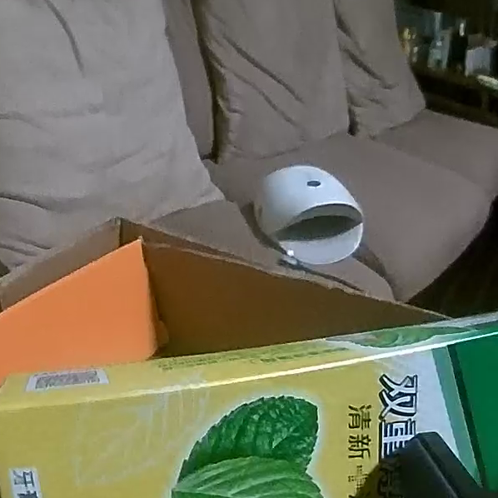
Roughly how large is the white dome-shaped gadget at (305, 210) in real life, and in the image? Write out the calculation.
Real span ≈ 20.0 cm
Opposite edges: (266, 175), (353, 253)
Span in the image = sqrt((353 - 266)^2 + (253 - 175)^2) = 117 px
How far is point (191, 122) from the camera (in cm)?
108.3
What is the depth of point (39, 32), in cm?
73.4
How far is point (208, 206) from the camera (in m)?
0.945
